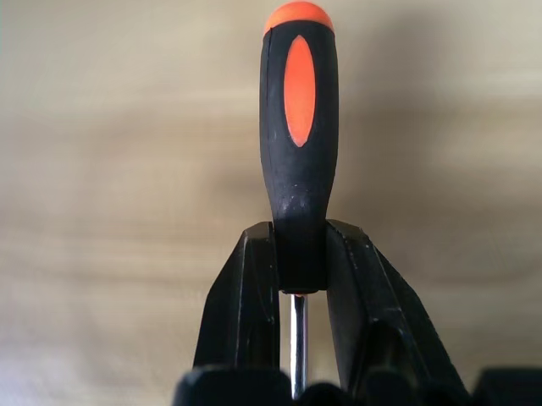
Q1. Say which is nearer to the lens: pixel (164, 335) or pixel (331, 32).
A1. I'd say pixel (331, 32).

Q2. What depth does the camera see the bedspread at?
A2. The camera can't see the bedspread from here.

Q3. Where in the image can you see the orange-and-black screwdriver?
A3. (298, 144)

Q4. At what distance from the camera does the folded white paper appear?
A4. I can't answer that: there isn't a folded white paper in the photo.

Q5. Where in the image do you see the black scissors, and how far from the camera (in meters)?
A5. I don't see the black scissors anywhere in the frame.

